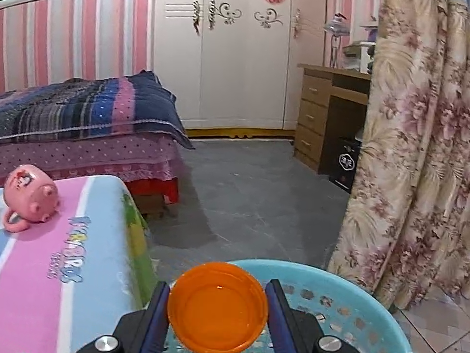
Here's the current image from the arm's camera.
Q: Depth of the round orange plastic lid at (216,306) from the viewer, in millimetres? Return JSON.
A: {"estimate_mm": 116}
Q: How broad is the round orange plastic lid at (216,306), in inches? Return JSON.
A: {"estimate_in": 1.5}
